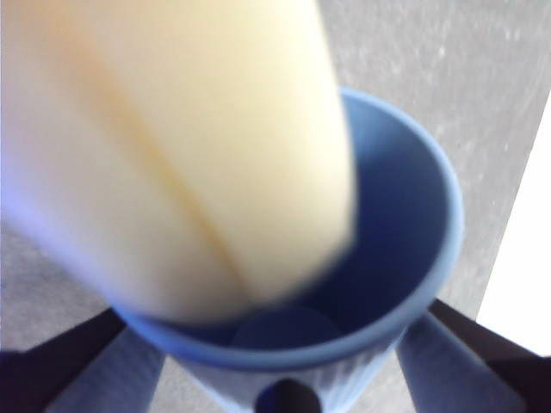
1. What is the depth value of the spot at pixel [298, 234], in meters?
0.134 meters.
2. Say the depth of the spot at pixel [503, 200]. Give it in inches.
23.4 inches.
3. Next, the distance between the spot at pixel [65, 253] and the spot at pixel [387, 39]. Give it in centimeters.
23.6 centimeters.
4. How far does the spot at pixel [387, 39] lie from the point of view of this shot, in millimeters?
266 millimeters.
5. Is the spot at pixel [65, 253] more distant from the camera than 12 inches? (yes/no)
No.
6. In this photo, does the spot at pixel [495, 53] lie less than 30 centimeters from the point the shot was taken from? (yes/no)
No.
